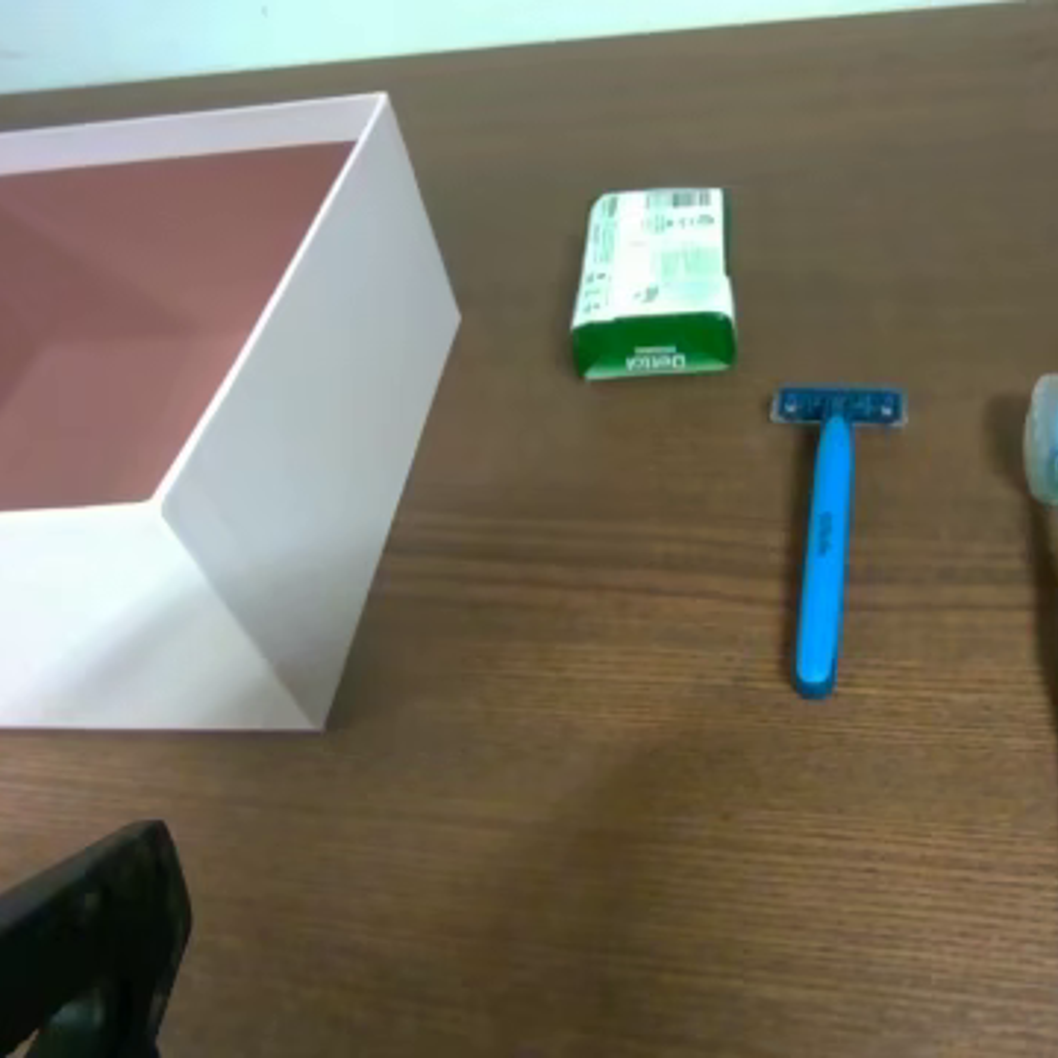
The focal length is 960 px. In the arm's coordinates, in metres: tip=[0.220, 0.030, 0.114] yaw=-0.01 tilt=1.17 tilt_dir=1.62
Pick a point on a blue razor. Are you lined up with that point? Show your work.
Blue razor: at (836, 409)
Going straight down, the gripper lands: below the image
Gap right in the image ≈ 0.047 m
Gap up in the image ≈ 0.198 m
Image right, in the arm's axes = (cos(yaw), sin(yaw)) = (cos(-0.01), sin(-0.01)) = (1.000, -0.010)
Image up, in the arm's axes = (-sin(yaw), cos(yaw)) = (0.010, 1.000)
Move = gap right × image right + gap up × image up = 0.047 × (1.000, -0.010) + 0.198 × (0.010, 1.000) = (0.049, 0.198) m
New position = tip + move = (0.220, 0.030) + (0.049, 0.198) = (0.269, 0.228) m
Distance to move = √(0.049² + 0.198²) = 0.204 m
Lined up (within 0.02 m)? 0.204 ≥ 0.02, so no
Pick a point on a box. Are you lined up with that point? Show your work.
Box: at (77, 354)
Going straight down, the gripper lands: below the image
Gap right in the image ≈ -0.263 m
Gap up in the image ≈ 0.288 m
Image right, in the arm's axes = (cos(yaw), sin(yaw)) = (cos(-0.01), sin(-0.01)) = (1.000, -0.010)
Image up, in the arm's axes = (-sin(yaw), cos(yaw)) = (0.010, 1.000)
Move = gap right × image right + gap up × image up = -0.263 × (1.000, -0.010) + 0.288 × (0.010, 1.000) = (-0.260, 0.291) m
New position = tip + move = (0.220, 0.030) + (-0.260, 0.291) = (-0.040, 0.321) m
Distance to move = √((-0.260)² + 0.291²) = 0.390 m
Lined up (within 0.02 m)? 0.390 ≥ 0.02, so no
